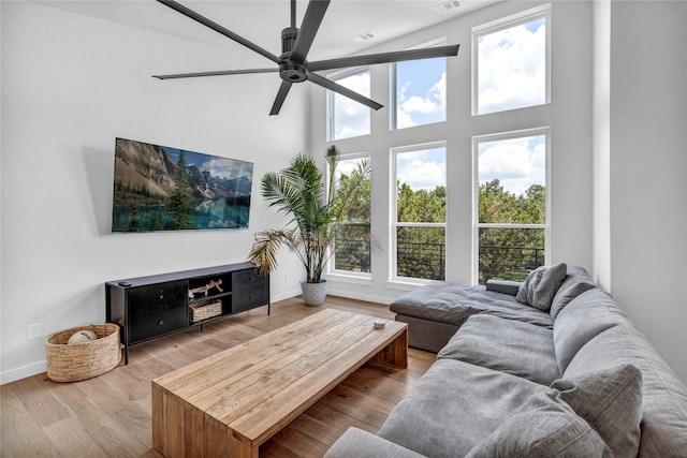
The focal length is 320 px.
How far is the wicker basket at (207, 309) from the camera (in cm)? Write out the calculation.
Opposite edges: (189, 314), (222, 307)
True size ≈ 38.0 cm
Size in the image = √((222 − 189)² + (314 − 307)²) = 34 px
Depth = focal length × true size ÷ size in the image = 320 × 38.0 ÷ 34 = 357.6 cm
